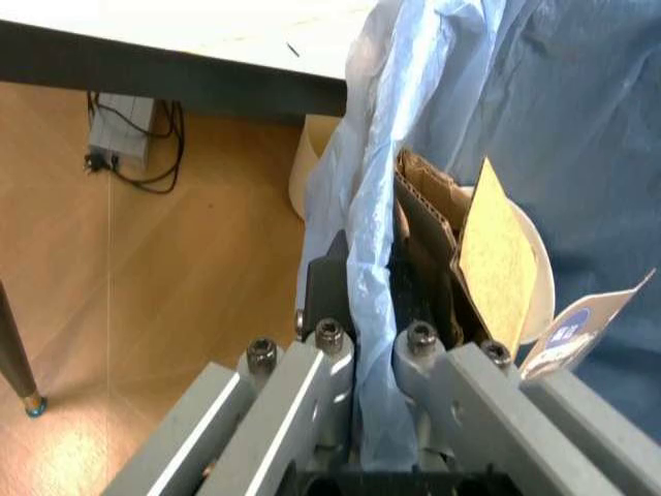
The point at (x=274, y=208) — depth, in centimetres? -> The camera is 105.1cm from the point at (x=274, y=208).
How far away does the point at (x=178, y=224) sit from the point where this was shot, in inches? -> About 36.1in.
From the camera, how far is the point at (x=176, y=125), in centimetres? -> It's 101.3cm away.
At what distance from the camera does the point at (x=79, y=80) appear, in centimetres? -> Close to 20.0cm.
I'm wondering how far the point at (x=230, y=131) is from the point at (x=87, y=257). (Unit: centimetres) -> Just about 49.1cm.
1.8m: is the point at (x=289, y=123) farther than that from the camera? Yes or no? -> no
